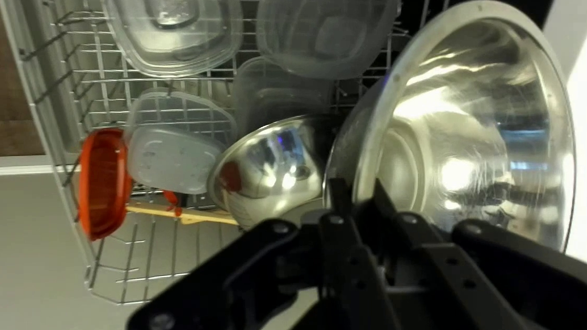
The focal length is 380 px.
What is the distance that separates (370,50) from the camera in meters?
0.50

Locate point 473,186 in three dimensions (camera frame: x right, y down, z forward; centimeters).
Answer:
(11.3, 1.4, 24.4)

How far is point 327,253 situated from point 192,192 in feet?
1.77

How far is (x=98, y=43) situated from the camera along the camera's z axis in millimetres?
546

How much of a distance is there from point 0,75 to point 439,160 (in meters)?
1.19

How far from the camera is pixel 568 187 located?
23.4 cm

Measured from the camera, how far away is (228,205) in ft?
2.03

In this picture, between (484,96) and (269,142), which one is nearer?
(484,96)

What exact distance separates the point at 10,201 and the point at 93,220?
60.1cm

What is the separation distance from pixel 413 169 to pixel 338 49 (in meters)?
0.30

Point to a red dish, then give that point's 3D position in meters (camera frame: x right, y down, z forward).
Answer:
[103,183], at (-0.281, 0.027, 0.561)

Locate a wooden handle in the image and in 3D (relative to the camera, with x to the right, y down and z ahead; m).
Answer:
[179,213], at (-0.195, 0.082, 0.651)

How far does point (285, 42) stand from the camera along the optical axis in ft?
1.60

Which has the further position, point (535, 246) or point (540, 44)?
point (540, 44)

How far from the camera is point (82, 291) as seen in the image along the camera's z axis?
73.7 cm

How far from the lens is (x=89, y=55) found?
57.6 centimetres

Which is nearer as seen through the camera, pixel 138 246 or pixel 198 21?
pixel 198 21

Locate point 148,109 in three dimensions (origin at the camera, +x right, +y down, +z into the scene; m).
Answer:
(-0.218, -0.082, 0.573)

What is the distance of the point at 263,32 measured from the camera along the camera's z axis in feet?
1.63
